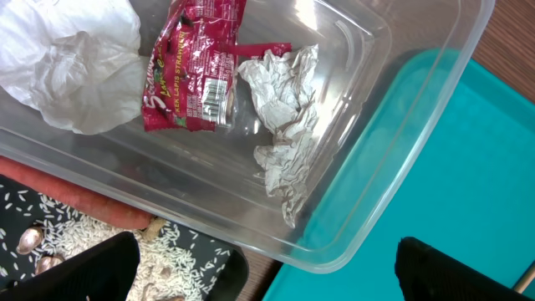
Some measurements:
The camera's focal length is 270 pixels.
Operator: Sideways and up-down adjustment to point the claw at the white tissue located at (277,76)? [inches] Digits only. Use signs: + is right and up.
Robot: [0.3, 1.3]
Operator: Does the end effector need a leftward or rightward shift to align with the red wrapper located at (188,100)?
Robot: left
Operator: On which side, left or right, of the fingers is the teal tray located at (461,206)?
Robot: right
Operator: how far is the carrot away from the gripper tips
[inches] Digits only.
Robot: 6.6
Operator: Up or down, and how much, to bring the fingers in line with the red wrapper located at (188,100) in the wrist camera picture? [inches] Digits only. Positive means up.
Robot: 0.7
Operator: In the direction the gripper is pointing, how far off is the teal tray? [inches] Digits only.
Robot: 6.3
Operator: Along the approach direction, how far must the gripper still advance to reach the red wrapper located at (188,100)? [inches] Digits only.
Robot: 5.0
Operator: From the tips of the fingers, how far forward along the approach axis is the white tissue located at (277,76)? [inches] Digits only.
Robot: 5.6
